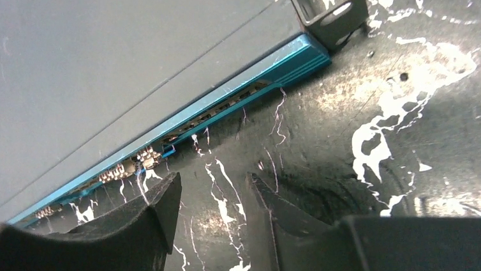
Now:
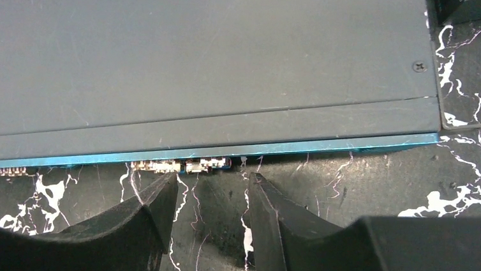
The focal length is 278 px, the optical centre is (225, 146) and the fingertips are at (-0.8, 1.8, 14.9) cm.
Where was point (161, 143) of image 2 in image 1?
[101, 154]
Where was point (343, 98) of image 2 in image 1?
[205, 45]
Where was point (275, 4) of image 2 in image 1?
out of view
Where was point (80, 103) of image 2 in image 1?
[51, 146]
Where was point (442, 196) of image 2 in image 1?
[395, 94]
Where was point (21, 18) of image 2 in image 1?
[4, 97]
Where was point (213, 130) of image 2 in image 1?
[126, 127]
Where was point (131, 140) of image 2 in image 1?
[84, 160]
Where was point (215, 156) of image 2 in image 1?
[140, 149]
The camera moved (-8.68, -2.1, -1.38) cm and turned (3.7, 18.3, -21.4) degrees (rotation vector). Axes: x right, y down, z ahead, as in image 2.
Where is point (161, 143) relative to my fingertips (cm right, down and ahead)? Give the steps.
In image 1: (101, 154)
Lens distortion: small
Without the rotation = (101, 154) rotated by (-3.7, -18.3, 21.4) degrees = (-22, 100)
Shift in x = -22 − 161 = -183 px
Pixels from centre = -22 − 225 = -247 px
Depth = (focal length × move right − pixels from centre × move ahead) / shift = (278 × (-8.68) − (-247) × (-1.38)) / (-183) = (-2413.04 − 340.86) / (-183) = -2753.9 / (-183) = 15.0 cm
Right of the camera = (x − centre x) × depth / focal length = (161 − 225) × 15.0 / 278 = -3.5 cm
Down from the camera = (y − centre y) × depth / focal length = (143 − 146) × 15.0 / 278 = -0.2 cm
Offset = (right, down, depth) − fingertips = (-3.5, -0.2, 15.0) − (-0.8, 1.8, 14.9) = (-2.7, -2.0, 0.1) cm
Would the fingertips close on that exact spot? no
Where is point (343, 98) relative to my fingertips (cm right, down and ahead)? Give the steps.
In image 1: (205, 45)
Lens distortion: small
Without the rotation = (205, 45) rotated by (-3.7, -18.3, 21.4) degrees = (152, 43)
Shift in x = 152 − 343 = -191 px
Pixels from centre = 152 − 225 = -73 px
Depth = (focal length × move right − pixels from centre × move ahead) / shift = (278 × (-8.68) − (-73) × (-1.38)) / (-191) = (-2413.04 − 100.74) / (-191) = -2513.78 / (-191) = 13.2 cm
Right of the camera = (x − centre x) × depth / focal length = (343 − 225) × 13.2 / 278 = 5.6 cm
Down from the camera = (y − centre y) × depth / focal length = (98 − 146) × 13.2 / 278 = -2.3 cm
Offset = (right, down, depth) − fingertips = (5.6, -2.3, 13.2) − (-0.8, 1.8, 14.9) = (6.4, -4.1, -1.7) cm
Would the fingertips close on that exact spot? no
